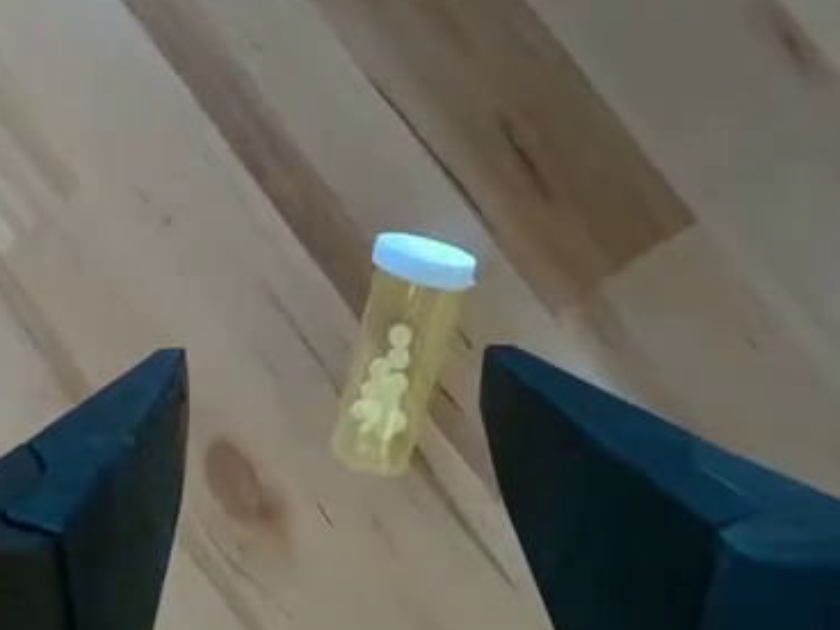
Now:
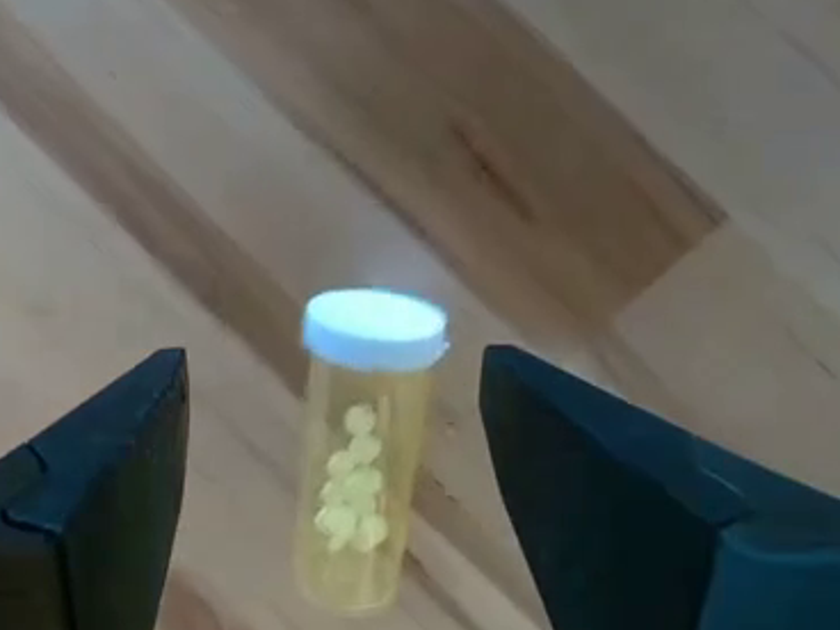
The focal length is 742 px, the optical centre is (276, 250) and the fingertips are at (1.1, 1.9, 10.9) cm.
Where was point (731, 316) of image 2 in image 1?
[689, 295]
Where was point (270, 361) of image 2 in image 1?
[337, 284]
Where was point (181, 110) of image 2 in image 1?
[305, 83]
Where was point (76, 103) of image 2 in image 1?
[226, 66]
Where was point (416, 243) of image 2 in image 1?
[463, 205]
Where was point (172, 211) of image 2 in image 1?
[284, 157]
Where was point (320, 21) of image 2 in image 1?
[420, 34]
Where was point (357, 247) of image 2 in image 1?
[418, 202]
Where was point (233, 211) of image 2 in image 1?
[330, 163]
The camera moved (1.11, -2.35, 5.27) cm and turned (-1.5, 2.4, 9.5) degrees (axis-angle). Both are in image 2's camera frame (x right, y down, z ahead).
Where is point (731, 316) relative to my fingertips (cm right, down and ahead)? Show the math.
In image 1: (689, 295)
Lens distortion: small
With the camera's turn undone = (689, 295) rotated by (1.5, -2.4, -9.5) degrees = (649, 210)
Disparity in y = 210 − 316 = -106 px
Pixels from centre = 210 − 250 = -40 px
Depth = (focal length × move down − pixels from centre × move ahead) ÷ disparity = (742 × (-2.35) − (-40) × 5.27) ÷ (-106) = (-1743.7 − (-210.8)) ÷ (-106) = -1532.9 ÷ (-106) = 14.5 cm
Right of the camera = (x − centre x) × depth ÷ focal length = (731 − 276) × 14.5 ÷ 742 = 8.9 cm
Down from the camera = (y − centre y) × depth ÷ focal length = (316 − 250) × 14.5 ÷ 742 = 1.3 cm
From the fingertips = (right, down, depth) − fingertips = (8.9, 1.3, 14.5) − (1.1, 1.9, 10.9) = (7.8, -0.6, 3.6) cm
Between the fingers? no
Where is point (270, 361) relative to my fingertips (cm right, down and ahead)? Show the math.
In image 1: (337, 284)
Lens distortion: small
With the camera's turn undone = (337, 284) rotated by (1.5, -2.4, -9.5) degrees = (309, 257)
Disparity in y = 257 − 361 = -104 px
Pixels from centre = 257 − 250 = 7 px
Depth = (focal length × move down − pixels from centre × move ahead) ÷ disparity = (742 × (-2.35) − 7 × 5.27) ÷ (-104) = (-1743.7 − 36.89) ÷ (-104) = -1780.59 ÷ (-104) = 17.1 cm
Right of the camera = (x − centre x) × depth ÷ focal length = (270 − 276) × 17.1 ÷ 742 = -0.1 cm
Down from the camera = (y − centre y) × depth ÷ focal length = (361 − 250) × 17.1 ÷ 742 = 2.6 cm
From the fingertips = (right, down, depth) − fingertips = (-0.1, 2.6, 17.1) − (1.1, 1.9, 10.9) = (-1.2, 0.7, 6.2) cm
Between the fingers? no
